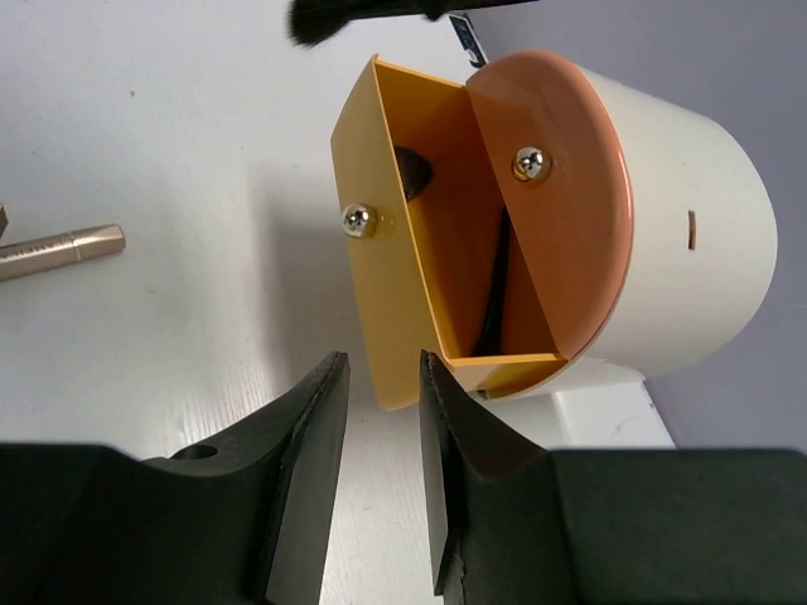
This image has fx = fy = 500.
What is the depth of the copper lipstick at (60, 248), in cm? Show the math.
Actual span ≈ 2.2 cm
Endpoints: (57, 235), (64, 266)
Span in the image = sqrt((64 - 57)^2 + (266 - 235)^2) = 32 px
Distance = focal length * actual span / span in the image = 500 * 2.2 / 32 = 34.4 cm
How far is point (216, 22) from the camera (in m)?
0.524
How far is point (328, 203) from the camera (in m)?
0.483
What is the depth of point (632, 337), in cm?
28.6
